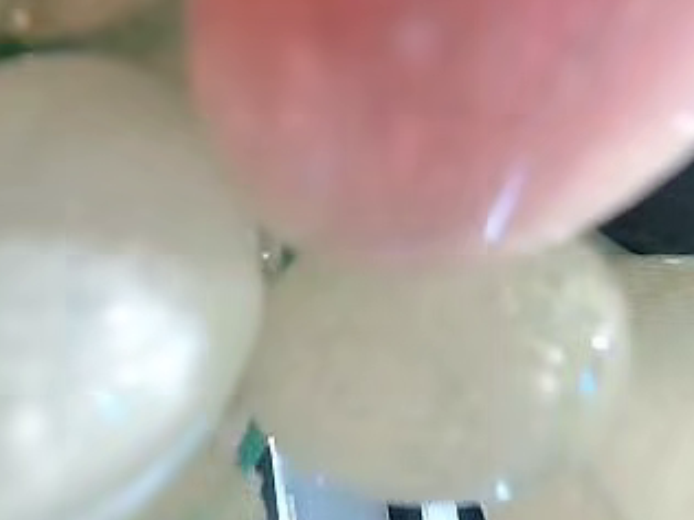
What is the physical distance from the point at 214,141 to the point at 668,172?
3.9 cm

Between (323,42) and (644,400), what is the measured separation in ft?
0.136

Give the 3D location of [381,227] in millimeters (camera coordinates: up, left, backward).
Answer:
(3, -3, -61)

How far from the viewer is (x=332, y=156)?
0.058m

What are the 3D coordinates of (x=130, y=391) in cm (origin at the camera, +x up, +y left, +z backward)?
(-1.1, 1.7, -5.6)

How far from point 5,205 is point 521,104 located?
0.131 feet

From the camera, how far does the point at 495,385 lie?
6.5 centimetres

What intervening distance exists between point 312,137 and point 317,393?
0.026m

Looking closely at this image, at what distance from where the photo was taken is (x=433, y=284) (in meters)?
0.065

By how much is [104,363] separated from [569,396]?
40 millimetres

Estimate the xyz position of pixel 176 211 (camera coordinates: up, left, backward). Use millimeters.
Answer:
(4, 14, -58)

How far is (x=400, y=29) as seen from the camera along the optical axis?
5.2cm

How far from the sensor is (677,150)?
0.182 feet

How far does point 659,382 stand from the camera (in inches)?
2.40

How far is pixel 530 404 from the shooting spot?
6.4 cm

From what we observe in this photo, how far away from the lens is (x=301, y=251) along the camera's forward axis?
0.217ft

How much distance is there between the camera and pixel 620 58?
1.95 inches
